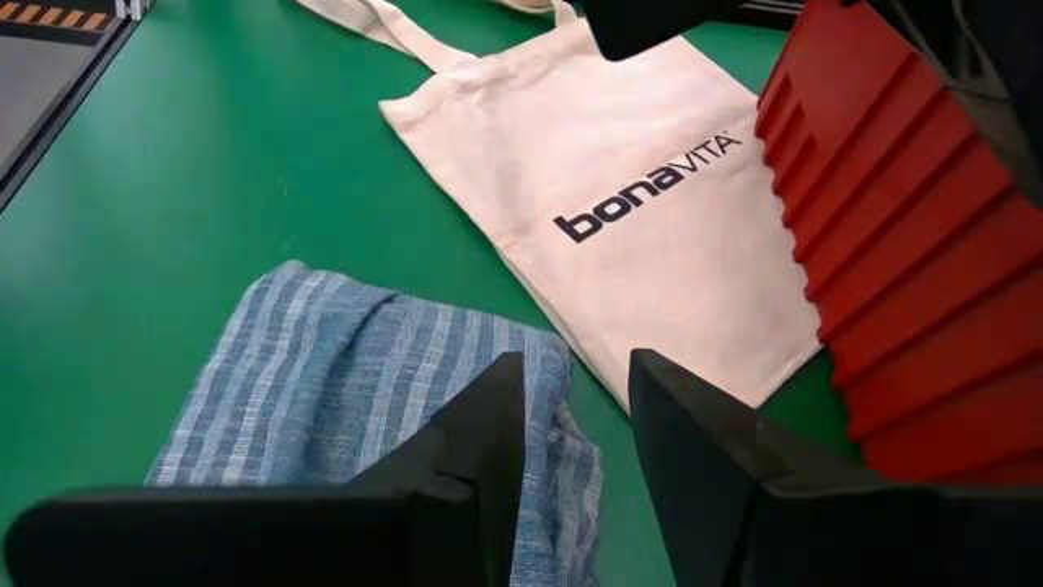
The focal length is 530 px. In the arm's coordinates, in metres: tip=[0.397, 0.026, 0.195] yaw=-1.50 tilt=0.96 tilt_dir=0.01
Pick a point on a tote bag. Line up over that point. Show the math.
Tote bag: pixel (636, 229)
Spot straight below the gripper: (506, 544)
Error right in the picture: about 0.088 m
Error up in the picture: about 0.206 m
Picture right, in the arm's axes = (cos(yaw), sin(yaw)) = (cos(-1.50), sin(-1.50)) = (0.071, -0.997)
Picture up, in the arm's axes = (-sin(yaw), cos(yaw)) = (0.997, 0.071)
Move = error right * picture right + error up * picture up = 0.088 * (0.071, -0.997) + 0.206 * (0.997, 0.071) = (0.212, -0.073) m
New position = tip + move = (0.397, 0.026) + (0.212, -0.073) = (0.609, -0.047) m
Length of the move = sqrt(0.212^2 + (-0.073)^2) = 0.224 m
Lined up to begin with (within 0.02 m)? 0.224 >= 0.02, so no
